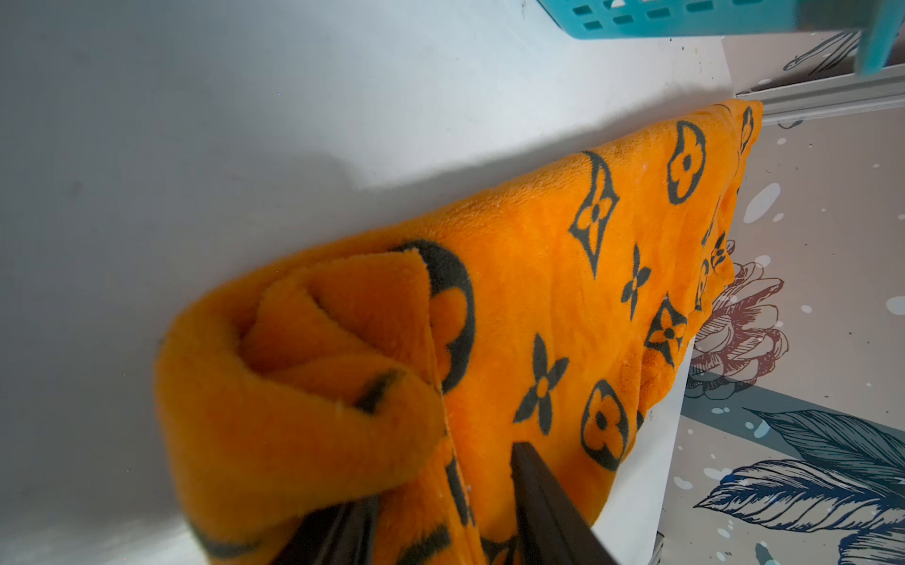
So is the bright orange plush pillowcase located at x=563, y=293 left of the fingers, or right of them? Reply in plain English. Answer: The answer is right.
Need depth of the bright orange plush pillowcase located at x=563, y=293 from the camera. [cm] Reply in plain English. Answer: I'd estimate 16.3 centimeters.
